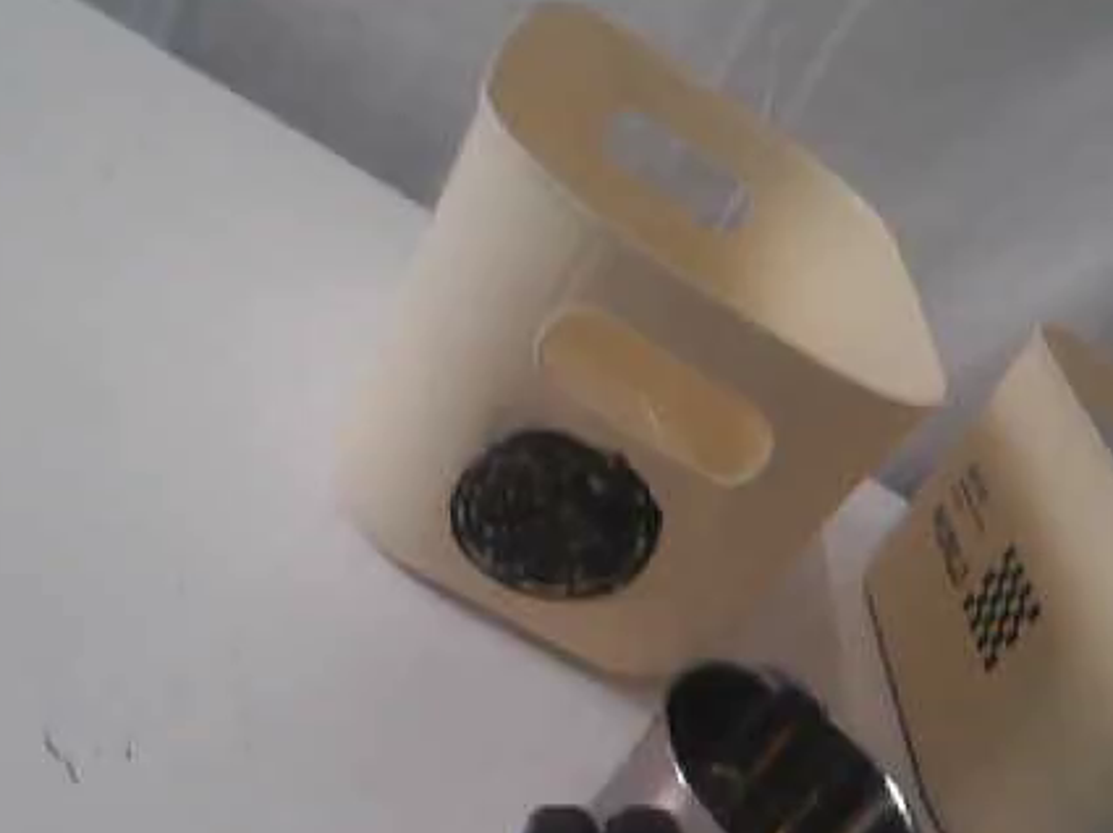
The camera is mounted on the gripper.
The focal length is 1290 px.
Could you tell me the width of the circle-marked cream bin at pixel x=624, y=472?
Answer: 0.157 meters wide.
